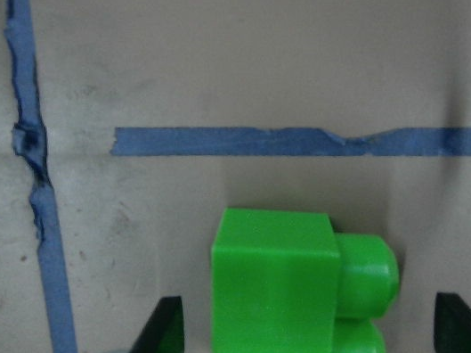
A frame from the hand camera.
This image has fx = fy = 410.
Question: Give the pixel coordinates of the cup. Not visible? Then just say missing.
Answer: missing

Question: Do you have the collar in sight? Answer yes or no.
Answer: no

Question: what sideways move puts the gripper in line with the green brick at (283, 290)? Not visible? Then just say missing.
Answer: 0.9 centimeters left

